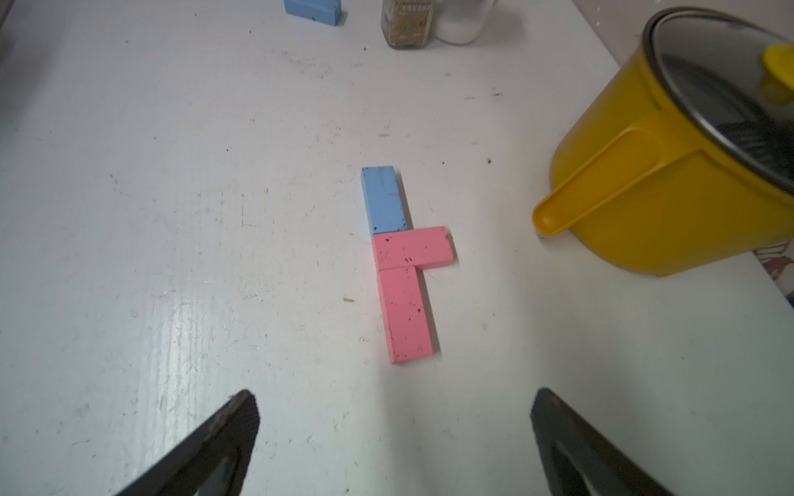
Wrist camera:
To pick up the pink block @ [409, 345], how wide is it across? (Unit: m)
0.030
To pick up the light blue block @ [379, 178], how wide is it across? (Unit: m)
0.030
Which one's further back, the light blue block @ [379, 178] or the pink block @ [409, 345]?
light blue block
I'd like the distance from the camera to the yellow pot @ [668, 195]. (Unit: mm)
180
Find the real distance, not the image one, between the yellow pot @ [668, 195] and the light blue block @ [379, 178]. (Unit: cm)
20.1
